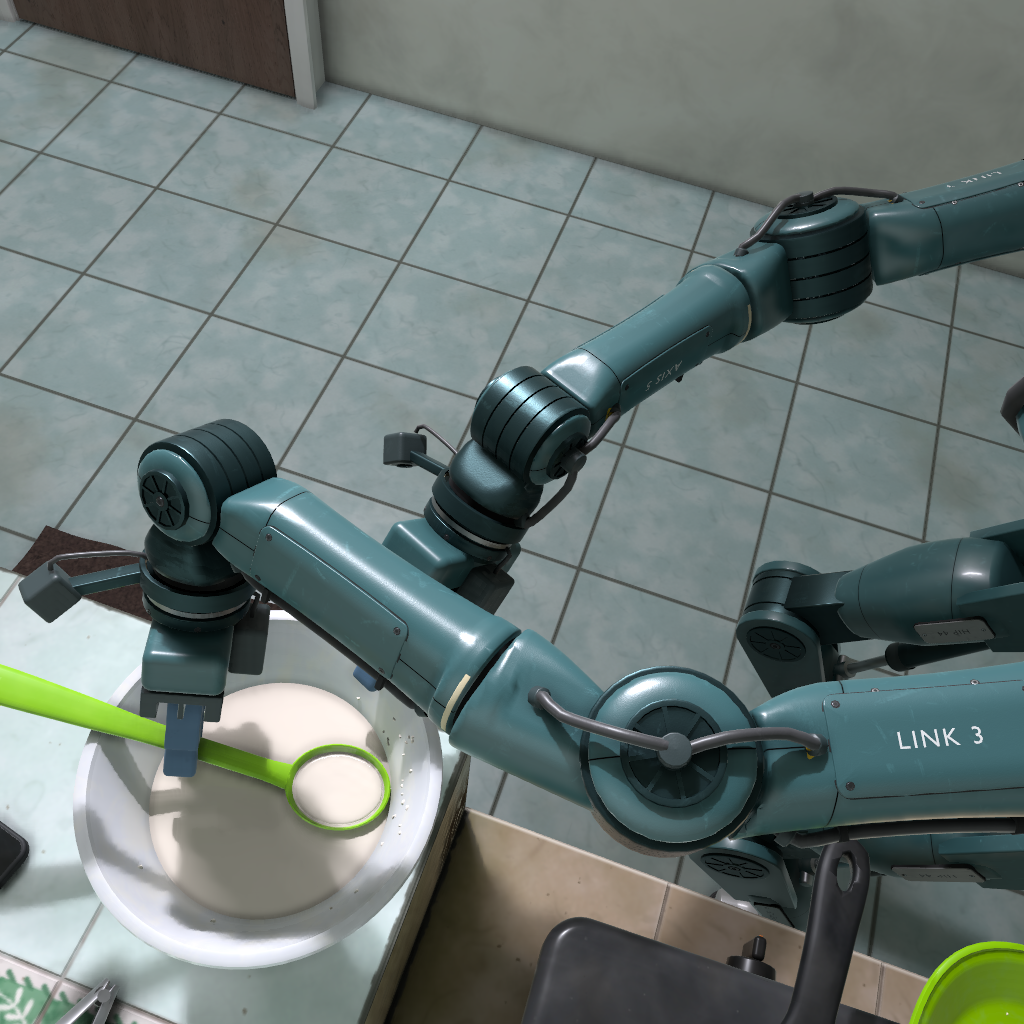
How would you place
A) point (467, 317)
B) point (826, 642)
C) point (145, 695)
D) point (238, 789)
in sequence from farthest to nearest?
1. point (467, 317)
2. point (826, 642)
3. point (238, 789)
4. point (145, 695)

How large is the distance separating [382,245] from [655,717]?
190.8 cm

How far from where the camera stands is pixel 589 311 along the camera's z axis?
7.015 ft

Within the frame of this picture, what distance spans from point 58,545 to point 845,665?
1.316 m

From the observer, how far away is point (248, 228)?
220.0 cm

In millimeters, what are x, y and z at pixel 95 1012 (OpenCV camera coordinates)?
(-275, 330, 649)

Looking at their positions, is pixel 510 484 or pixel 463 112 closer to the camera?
pixel 510 484

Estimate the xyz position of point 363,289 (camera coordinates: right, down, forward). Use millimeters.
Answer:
(-321, -481, 2124)

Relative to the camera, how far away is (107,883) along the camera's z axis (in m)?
0.605

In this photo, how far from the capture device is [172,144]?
2334mm

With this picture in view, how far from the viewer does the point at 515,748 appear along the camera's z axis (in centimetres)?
47.7

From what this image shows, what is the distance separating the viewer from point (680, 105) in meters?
2.240

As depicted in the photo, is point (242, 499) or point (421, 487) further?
point (421, 487)

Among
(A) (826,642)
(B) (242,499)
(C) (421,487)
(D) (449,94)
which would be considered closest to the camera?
(B) (242,499)

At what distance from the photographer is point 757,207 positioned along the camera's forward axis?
236.5cm

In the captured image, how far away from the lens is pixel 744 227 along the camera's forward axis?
2323mm

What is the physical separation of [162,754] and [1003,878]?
73.8cm

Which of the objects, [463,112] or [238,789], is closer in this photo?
[238,789]

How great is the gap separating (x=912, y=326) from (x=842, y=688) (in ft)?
6.300

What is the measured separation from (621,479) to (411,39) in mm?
1229

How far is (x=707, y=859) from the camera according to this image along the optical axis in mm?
1086

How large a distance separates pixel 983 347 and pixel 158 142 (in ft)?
6.413

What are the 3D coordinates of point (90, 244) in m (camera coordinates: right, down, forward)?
(-0.916, -0.582, 2.137)
